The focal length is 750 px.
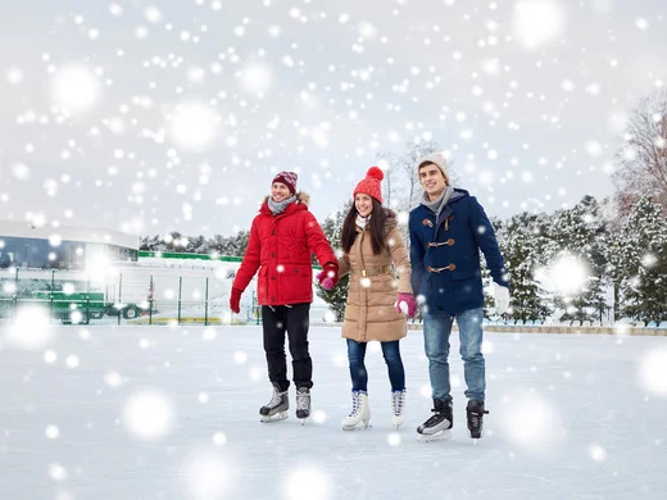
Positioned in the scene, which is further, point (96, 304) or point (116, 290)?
point (116, 290)

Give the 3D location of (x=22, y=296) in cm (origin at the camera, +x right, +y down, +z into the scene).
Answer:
(-1109, 167, 2682)

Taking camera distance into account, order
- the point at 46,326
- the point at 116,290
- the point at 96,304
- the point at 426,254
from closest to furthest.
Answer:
the point at 426,254 < the point at 46,326 < the point at 96,304 < the point at 116,290

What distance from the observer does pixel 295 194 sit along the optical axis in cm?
550

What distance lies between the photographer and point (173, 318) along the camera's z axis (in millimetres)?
31981

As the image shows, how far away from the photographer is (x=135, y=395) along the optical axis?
21.7 ft

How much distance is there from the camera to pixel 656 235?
2807cm

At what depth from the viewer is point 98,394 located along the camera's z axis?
6648mm

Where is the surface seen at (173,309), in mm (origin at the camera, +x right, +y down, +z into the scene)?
(-6940, 2592, 32668)

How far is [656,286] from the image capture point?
2796 cm

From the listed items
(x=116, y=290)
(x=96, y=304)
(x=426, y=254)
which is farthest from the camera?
(x=116, y=290)

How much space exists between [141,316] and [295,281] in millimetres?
28376

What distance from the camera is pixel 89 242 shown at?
47183mm

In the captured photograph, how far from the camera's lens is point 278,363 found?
537cm

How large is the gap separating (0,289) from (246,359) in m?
18.3

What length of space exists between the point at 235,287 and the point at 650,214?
25.9m

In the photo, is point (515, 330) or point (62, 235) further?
point (62, 235)

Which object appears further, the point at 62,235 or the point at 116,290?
the point at 62,235

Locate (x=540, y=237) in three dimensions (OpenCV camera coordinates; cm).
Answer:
(1302, -77, 4720)

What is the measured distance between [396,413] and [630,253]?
1031 inches

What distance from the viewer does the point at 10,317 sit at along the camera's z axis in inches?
1013

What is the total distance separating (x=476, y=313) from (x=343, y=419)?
1.36 m

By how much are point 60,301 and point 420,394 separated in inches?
901
